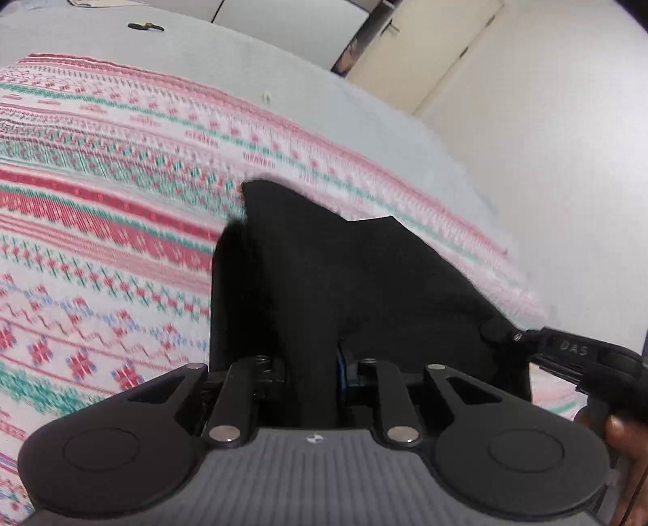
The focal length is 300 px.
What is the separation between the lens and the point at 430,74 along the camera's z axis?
209.3cm

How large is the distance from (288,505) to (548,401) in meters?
0.606

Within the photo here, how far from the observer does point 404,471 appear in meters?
0.045

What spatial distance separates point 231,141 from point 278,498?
1.194 feet

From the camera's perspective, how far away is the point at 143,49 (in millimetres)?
400

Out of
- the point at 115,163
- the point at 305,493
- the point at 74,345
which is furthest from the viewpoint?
the point at 115,163

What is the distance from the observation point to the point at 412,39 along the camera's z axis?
1837 mm

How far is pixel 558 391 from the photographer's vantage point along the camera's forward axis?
0.454 m

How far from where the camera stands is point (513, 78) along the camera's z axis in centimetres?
152.0

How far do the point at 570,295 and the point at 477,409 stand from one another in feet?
5.026

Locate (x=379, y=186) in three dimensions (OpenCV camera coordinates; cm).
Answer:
(10.3, -14.2, 48.7)

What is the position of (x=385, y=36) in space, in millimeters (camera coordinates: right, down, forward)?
(540, -1910, 1821)

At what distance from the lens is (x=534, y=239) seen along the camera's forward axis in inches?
51.23

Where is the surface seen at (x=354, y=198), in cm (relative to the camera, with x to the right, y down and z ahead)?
(4.9, -9.9, 40.2)

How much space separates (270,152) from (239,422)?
35.7 centimetres

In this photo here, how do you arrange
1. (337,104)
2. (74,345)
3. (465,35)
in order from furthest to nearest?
(465,35) > (337,104) > (74,345)

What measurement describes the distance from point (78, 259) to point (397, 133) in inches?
37.39

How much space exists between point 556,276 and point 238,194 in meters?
1.543

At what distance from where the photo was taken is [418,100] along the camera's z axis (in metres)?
2.295

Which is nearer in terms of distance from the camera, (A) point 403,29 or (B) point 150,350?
(B) point 150,350

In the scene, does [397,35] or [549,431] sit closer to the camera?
[549,431]

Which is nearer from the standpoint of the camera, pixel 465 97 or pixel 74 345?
pixel 74 345

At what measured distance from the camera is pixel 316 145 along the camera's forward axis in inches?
17.97
